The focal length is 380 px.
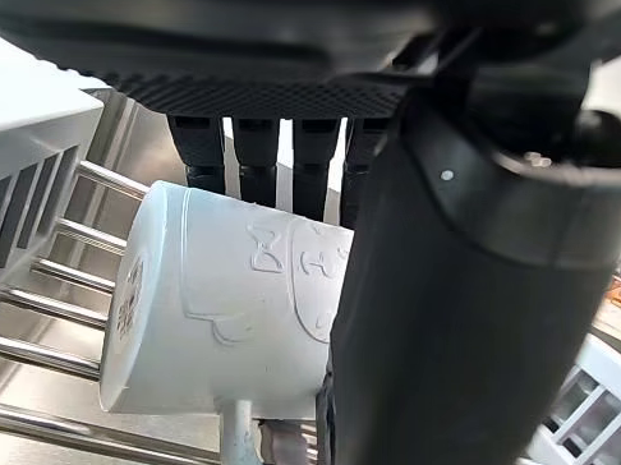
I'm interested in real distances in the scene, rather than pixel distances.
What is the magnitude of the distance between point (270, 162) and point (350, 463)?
0.334ft

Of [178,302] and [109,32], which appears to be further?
[178,302]

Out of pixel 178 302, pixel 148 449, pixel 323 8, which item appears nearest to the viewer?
pixel 323 8

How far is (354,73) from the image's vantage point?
0.064 m

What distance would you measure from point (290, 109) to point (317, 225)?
0.049 metres

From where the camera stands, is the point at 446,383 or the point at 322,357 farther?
the point at 322,357

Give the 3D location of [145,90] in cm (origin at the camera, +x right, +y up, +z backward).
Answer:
(-3.3, 2.8, -7.4)

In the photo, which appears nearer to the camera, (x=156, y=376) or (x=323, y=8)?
(x=323, y=8)

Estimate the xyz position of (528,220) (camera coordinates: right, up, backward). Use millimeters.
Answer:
(24, 1, -43)

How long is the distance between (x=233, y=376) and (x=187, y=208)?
0.149 ft

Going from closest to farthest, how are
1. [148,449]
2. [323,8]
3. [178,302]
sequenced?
[323,8] < [178,302] < [148,449]

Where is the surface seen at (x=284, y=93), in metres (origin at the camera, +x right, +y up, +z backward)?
(-0.005, 0.027, -0.074)

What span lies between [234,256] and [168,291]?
0.063 ft

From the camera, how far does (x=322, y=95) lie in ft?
0.242

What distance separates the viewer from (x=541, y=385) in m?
0.051

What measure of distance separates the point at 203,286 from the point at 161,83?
0.155ft

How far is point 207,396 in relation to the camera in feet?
0.319

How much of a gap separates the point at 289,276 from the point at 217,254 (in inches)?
0.81

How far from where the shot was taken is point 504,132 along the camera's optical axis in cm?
4.9

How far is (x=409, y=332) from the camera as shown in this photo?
0.052 meters

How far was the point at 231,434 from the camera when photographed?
96mm

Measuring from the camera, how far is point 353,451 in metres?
0.065

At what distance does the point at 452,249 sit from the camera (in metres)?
0.046
